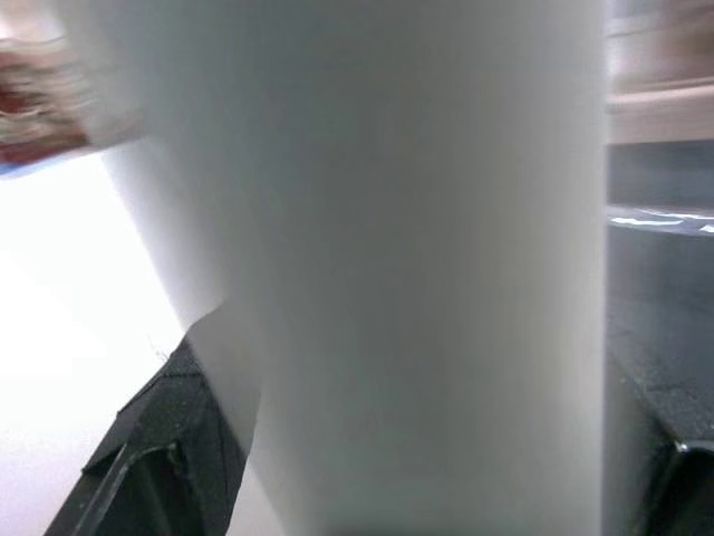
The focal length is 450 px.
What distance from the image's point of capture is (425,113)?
0.06m

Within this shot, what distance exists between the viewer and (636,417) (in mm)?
67

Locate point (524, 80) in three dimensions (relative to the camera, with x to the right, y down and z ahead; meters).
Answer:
(0.025, -0.027, 0.066)

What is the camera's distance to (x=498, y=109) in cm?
6.4

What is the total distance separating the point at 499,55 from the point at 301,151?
3.0 cm

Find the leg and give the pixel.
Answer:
[391,268]

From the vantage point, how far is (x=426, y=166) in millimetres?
63

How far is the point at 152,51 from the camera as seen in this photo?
0.07m

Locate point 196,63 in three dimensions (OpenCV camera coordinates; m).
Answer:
(-0.022, -0.028, 0.063)

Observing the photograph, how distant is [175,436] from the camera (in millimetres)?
64

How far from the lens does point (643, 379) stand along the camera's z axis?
0.227 feet

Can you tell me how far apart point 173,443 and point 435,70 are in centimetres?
6.2

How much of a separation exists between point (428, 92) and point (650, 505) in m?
0.07

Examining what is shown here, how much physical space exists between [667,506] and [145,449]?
2.91 inches

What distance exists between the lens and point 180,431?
6.4cm
